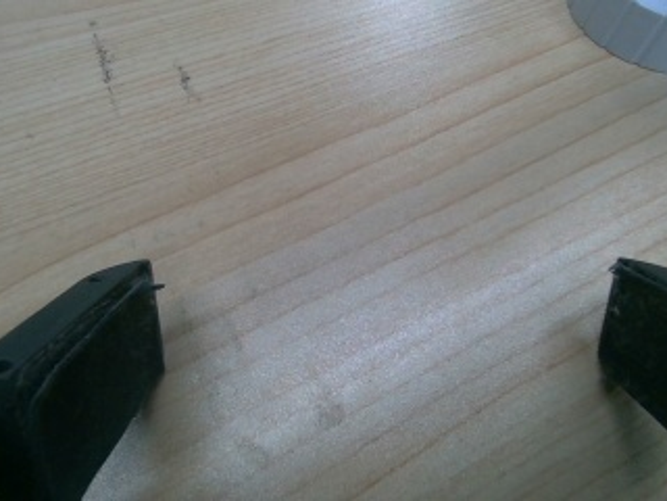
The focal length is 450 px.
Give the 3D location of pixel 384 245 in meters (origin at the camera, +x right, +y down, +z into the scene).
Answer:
(0.012, -0.001, 0.108)

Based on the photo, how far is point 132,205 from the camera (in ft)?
0.374

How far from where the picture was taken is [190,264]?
0.350ft

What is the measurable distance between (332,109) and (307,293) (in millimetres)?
55

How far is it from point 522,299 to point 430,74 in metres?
0.072

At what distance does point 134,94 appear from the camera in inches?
5.14

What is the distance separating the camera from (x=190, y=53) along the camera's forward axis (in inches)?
5.44

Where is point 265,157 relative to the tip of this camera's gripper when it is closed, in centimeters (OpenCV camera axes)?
(-2.7, -3.2, 0.7)

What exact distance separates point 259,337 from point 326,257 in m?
0.024

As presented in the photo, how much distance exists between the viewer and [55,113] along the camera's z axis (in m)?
0.128

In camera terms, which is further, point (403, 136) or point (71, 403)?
point (403, 136)

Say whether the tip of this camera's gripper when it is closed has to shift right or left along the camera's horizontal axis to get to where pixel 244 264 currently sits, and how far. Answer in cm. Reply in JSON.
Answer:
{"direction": "left", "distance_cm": 3.0}

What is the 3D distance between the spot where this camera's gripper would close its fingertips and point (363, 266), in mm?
9

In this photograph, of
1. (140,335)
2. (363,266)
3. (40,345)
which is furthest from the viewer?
(363,266)

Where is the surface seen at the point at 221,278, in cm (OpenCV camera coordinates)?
(-2.6, 0.7, 10.5)

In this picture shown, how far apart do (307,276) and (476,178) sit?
51mm

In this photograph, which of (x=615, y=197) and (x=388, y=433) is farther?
(x=615, y=197)

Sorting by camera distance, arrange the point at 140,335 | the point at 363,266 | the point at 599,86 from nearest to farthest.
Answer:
1. the point at 140,335
2. the point at 363,266
3. the point at 599,86

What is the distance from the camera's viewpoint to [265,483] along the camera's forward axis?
8.6 cm

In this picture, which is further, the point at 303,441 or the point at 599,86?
the point at 599,86

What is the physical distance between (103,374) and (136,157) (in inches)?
2.80

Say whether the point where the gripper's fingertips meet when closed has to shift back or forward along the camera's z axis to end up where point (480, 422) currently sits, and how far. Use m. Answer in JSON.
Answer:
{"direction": "back", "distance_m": 0.023}

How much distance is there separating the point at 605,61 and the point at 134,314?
0.480 ft

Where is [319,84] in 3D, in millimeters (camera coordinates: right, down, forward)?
(-4, -48, 132)

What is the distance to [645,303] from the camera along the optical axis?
0.076 m

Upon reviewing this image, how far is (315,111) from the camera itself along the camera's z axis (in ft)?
0.418

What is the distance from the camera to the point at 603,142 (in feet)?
0.399
